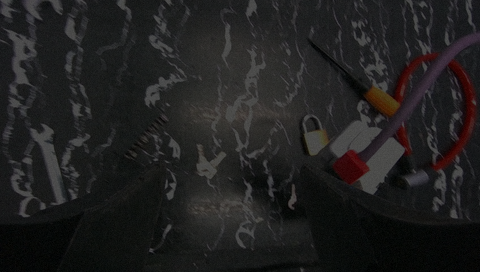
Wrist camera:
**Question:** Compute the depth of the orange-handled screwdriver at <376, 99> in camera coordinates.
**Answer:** 374 millimeters

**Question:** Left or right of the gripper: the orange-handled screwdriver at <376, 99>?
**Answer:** right

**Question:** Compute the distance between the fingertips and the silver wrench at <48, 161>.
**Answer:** 261 millimeters

